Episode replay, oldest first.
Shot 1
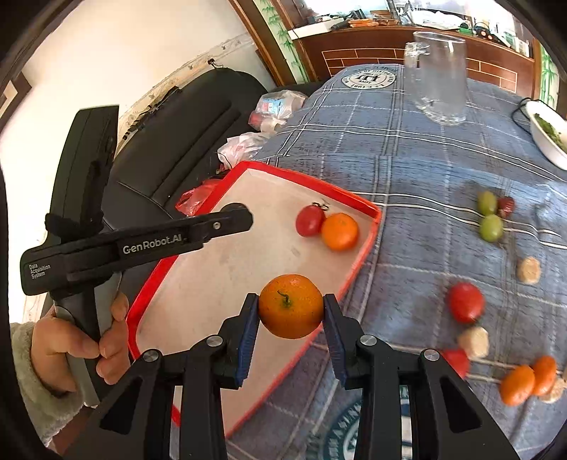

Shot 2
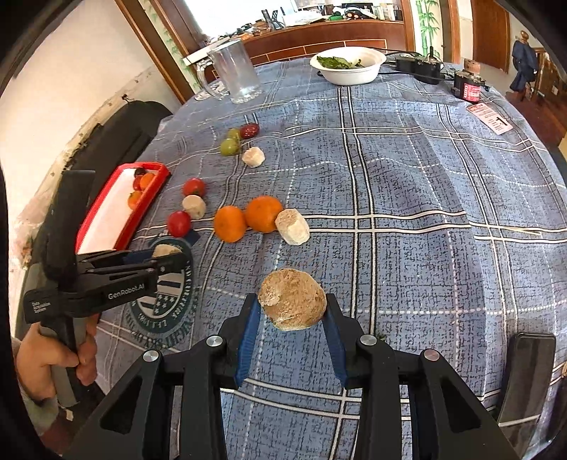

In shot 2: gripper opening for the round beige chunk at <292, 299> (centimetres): 3
